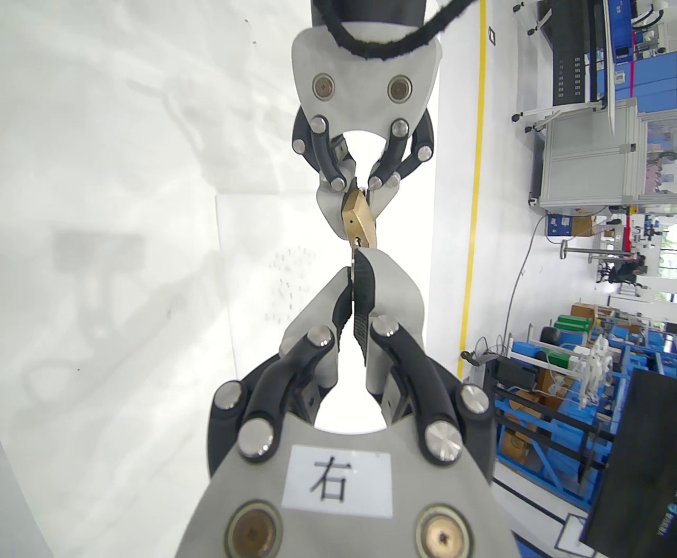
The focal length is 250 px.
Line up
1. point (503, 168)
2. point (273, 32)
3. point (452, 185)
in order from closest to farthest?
point (273, 32) → point (452, 185) → point (503, 168)

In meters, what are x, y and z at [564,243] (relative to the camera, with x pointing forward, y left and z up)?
(3.569, -3.259, 0.335)

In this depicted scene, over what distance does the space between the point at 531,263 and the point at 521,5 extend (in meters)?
2.60

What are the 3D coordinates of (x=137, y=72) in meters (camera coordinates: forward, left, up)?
(0.217, 0.198, 0.186)

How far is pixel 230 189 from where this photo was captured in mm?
280

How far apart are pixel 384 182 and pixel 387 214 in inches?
10.66

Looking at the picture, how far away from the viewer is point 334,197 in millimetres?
162

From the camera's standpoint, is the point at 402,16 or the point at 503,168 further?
the point at 503,168

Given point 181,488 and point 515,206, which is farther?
point 515,206

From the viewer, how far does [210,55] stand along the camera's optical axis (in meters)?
0.25

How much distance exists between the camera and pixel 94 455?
0.763 ft

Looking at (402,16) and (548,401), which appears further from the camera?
(548,401)

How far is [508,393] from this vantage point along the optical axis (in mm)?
2092

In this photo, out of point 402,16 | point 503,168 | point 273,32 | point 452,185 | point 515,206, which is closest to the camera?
point 402,16

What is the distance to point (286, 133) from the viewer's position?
30.7 cm

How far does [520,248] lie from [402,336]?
313.5 cm

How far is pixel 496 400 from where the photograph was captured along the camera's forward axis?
7.750 feet

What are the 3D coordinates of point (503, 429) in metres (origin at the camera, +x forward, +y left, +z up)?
(2.433, -1.622, -1.660)

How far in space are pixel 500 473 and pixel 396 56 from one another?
3.71 m

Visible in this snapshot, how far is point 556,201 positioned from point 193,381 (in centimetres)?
331.7

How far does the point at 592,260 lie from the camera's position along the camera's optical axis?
5149 millimetres

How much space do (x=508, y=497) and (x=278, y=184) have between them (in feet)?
12.38

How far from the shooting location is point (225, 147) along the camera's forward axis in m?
0.27
